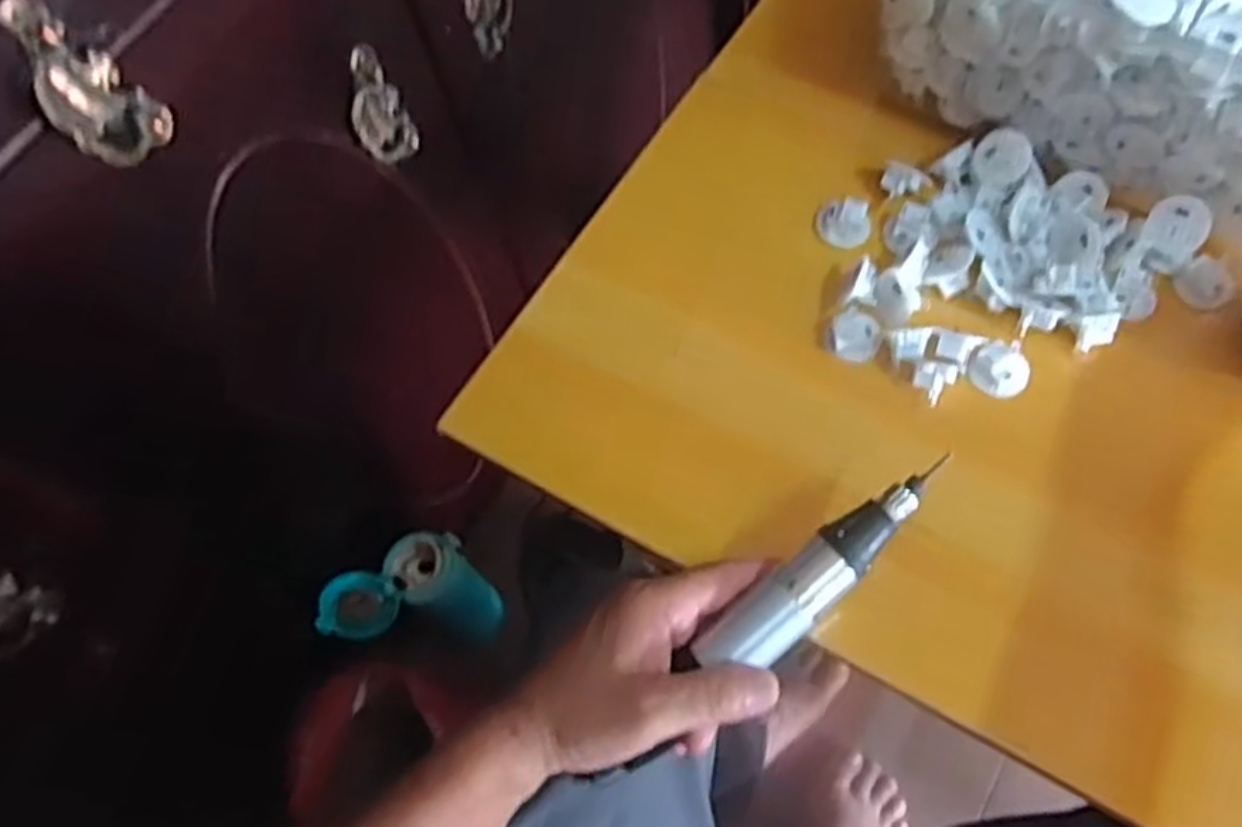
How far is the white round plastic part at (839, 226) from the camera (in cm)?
60.0
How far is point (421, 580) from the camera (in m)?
0.833
